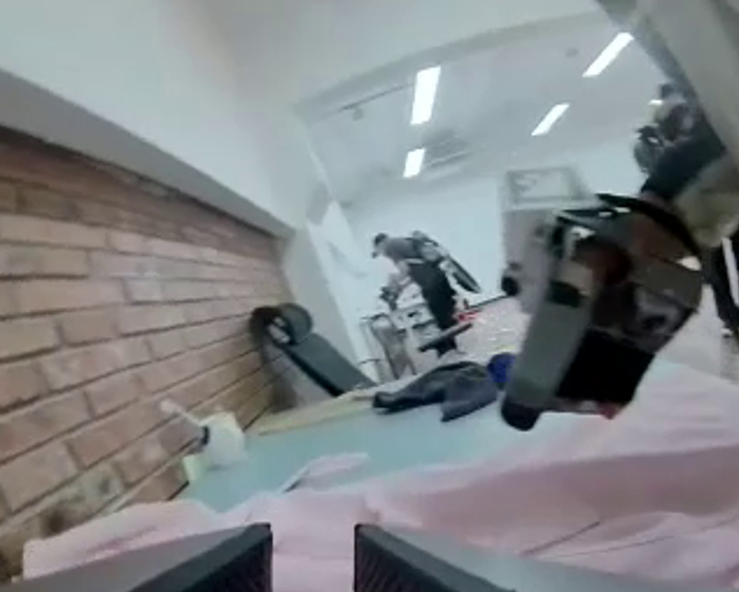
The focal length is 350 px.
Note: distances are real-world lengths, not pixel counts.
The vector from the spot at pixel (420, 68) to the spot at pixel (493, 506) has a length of 231.0 centimeters.
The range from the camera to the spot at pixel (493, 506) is 25.8 centimeters.
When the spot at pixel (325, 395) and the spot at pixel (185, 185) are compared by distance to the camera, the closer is the spot at pixel (185, 185).
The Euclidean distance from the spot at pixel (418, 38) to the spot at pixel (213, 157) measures 157.9 centimeters.
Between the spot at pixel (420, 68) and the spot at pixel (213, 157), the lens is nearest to the spot at pixel (213, 157).
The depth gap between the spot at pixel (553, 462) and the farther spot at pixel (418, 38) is 159.3 centimeters.
